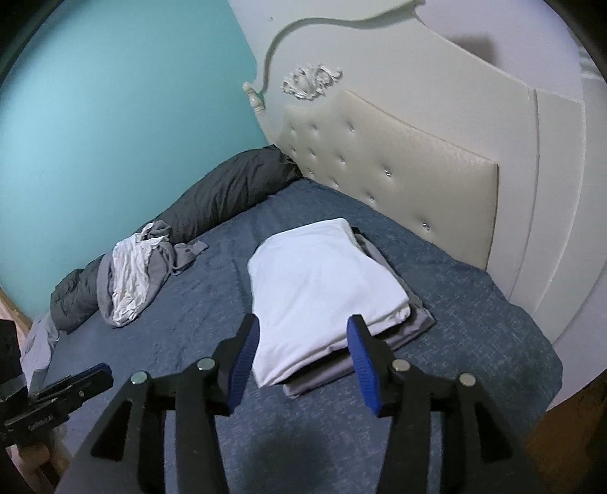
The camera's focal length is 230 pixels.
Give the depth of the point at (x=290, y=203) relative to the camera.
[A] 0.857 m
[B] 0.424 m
A
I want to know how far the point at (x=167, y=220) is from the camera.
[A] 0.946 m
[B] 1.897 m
A
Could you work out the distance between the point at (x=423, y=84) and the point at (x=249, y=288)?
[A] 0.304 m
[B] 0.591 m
B
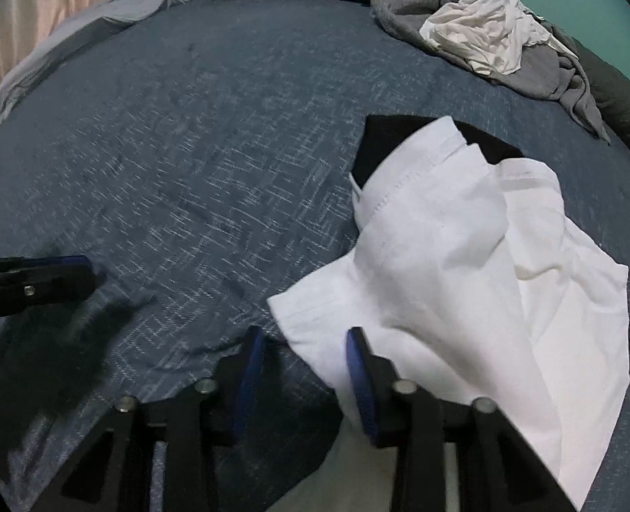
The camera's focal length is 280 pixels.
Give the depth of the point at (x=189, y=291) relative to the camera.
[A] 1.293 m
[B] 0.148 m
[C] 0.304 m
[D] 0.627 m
B
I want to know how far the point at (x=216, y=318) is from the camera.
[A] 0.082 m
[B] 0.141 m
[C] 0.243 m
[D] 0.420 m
B
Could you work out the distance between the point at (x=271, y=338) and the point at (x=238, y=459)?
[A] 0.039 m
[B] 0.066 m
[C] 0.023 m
B
